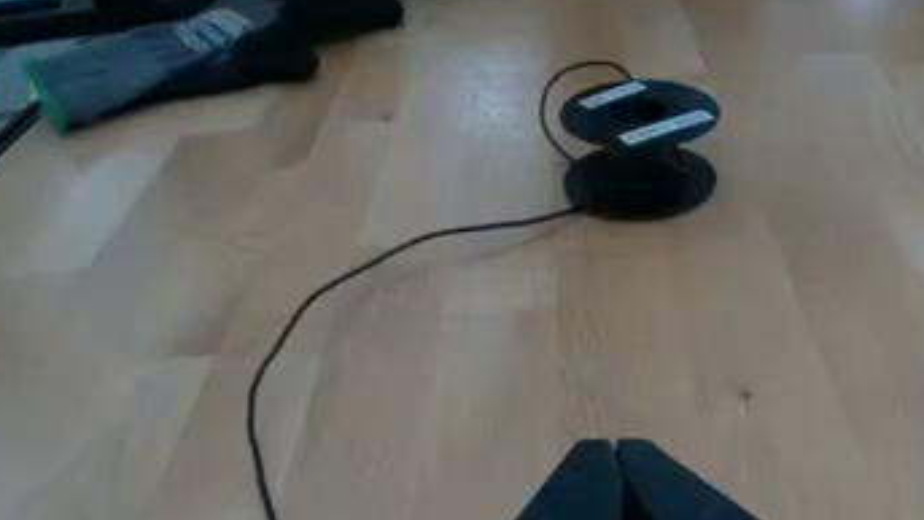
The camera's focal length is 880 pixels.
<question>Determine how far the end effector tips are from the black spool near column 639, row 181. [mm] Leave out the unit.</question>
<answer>274</answer>
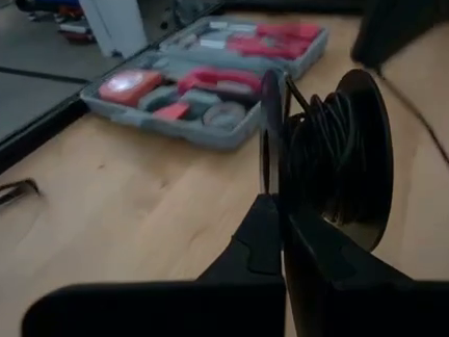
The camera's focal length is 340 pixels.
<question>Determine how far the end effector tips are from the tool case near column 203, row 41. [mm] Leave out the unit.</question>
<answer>393</answer>
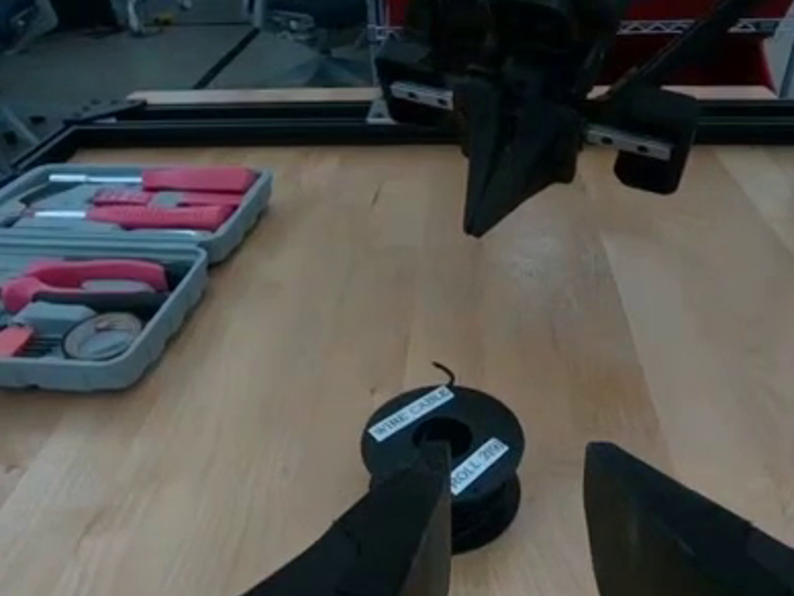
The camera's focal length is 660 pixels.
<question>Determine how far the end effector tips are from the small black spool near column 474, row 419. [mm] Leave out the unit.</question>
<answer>176</answer>
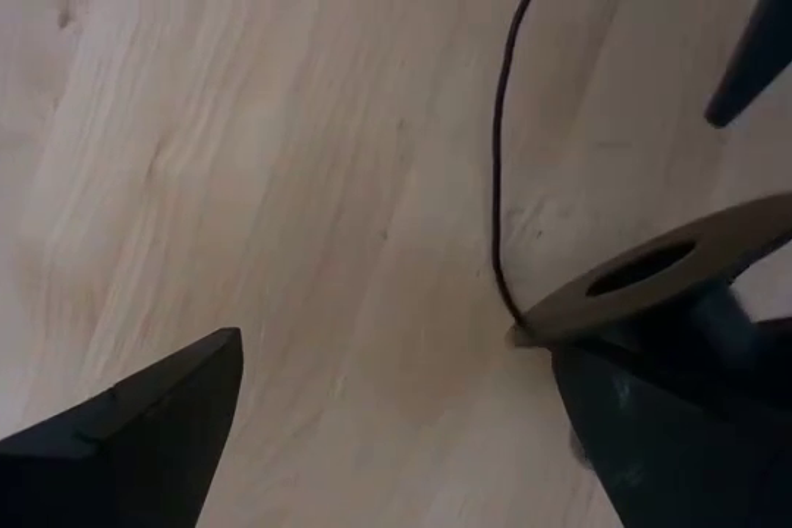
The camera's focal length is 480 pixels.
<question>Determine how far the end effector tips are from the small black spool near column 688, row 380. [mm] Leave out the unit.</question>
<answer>55</answer>
